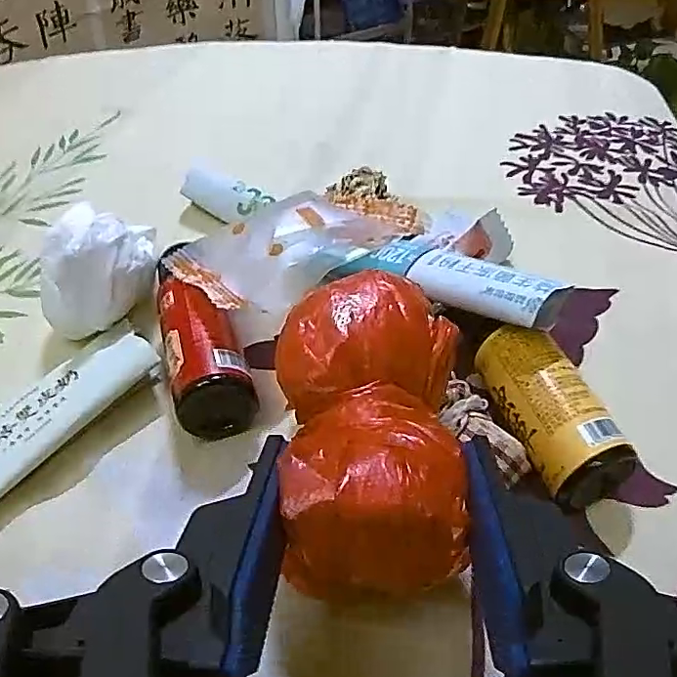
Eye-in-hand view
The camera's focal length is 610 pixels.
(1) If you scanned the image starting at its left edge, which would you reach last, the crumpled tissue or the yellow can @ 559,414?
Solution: The yellow can.
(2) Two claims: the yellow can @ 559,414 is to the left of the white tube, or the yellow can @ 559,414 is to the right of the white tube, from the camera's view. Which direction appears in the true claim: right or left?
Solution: Right.
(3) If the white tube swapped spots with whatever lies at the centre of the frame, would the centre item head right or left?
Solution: Left.
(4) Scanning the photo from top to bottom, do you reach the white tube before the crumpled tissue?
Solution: No.
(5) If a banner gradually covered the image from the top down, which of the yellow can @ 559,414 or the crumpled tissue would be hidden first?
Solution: The crumpled tissue.
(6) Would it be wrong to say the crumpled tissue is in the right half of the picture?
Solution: Yes.
